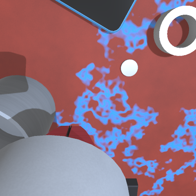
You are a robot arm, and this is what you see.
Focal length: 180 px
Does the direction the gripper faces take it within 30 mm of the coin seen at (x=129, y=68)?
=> No.
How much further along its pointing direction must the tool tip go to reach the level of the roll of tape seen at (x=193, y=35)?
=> 2.7 in.
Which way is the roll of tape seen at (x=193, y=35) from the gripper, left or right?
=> Right.
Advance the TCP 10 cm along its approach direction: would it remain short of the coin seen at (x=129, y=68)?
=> No.
